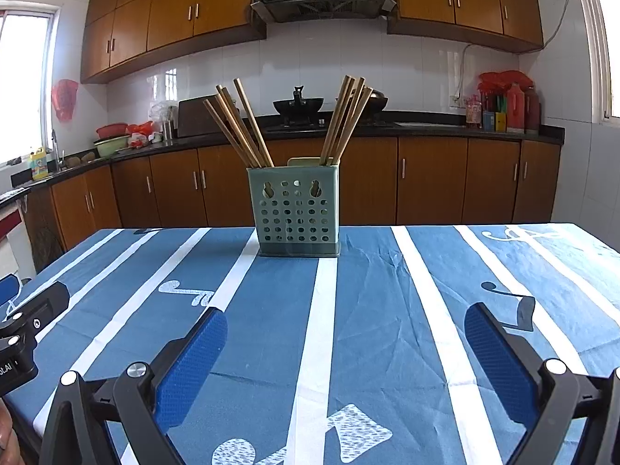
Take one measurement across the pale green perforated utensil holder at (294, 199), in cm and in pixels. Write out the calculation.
True size ≈ 12.9 cm
Edges: (252, 208), (338, 207)
Size in the image = √((338 − 252)² + (208 − 207)²) = 86 px
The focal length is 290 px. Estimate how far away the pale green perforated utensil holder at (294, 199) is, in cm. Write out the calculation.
Depth = focal length × true size ÷ size in the image = 290 × 12.9 ÷ 86 = 43.5 cm
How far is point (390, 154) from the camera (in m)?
1.498
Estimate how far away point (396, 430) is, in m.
0.175
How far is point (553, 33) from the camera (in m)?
1.244
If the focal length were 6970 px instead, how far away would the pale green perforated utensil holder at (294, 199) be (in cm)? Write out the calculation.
Depth = focal length × true size ÷ size in the image = 6970 × 12.9 ÷ 86 = 1045.5 cm
